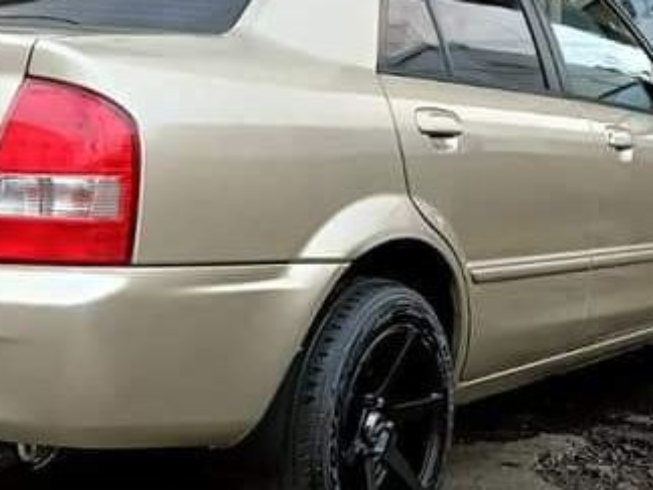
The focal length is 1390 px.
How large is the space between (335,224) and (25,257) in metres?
0.72

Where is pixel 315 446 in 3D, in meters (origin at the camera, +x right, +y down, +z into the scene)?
(-0.02, 0.41, 2.85)

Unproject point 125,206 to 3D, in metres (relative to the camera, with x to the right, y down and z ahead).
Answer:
(-0.35, -0.07, 2.45)

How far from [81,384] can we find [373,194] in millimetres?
866

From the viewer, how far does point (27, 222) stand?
2.45m

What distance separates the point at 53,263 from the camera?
2435mm

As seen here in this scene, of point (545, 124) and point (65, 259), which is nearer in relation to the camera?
point (65, 259)

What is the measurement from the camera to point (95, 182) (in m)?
2.43

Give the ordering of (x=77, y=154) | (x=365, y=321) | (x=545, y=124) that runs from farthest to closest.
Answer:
1. (x=545, y=124)
2. (x=365, y=321)
3. (x=77, y=154)

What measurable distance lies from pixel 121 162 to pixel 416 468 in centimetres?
123

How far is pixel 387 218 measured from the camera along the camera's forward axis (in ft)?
9.99

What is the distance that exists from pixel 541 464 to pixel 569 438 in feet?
1.27

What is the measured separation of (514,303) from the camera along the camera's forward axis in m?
3.64

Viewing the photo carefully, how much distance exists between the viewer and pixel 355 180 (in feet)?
9.70

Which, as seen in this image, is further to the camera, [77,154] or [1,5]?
[1,5]

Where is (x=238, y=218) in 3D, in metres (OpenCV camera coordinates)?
(-0.17, -0.05, 2.65)

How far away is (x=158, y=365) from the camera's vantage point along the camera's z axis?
2526 millimetres

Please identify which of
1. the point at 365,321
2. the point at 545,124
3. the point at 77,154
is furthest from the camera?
the point at 545,124

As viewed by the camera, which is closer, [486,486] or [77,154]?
[77,154]

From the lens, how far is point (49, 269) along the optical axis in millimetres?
2430

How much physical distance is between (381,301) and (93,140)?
0.86m

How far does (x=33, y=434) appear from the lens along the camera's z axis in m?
2.48

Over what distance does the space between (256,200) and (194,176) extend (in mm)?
175
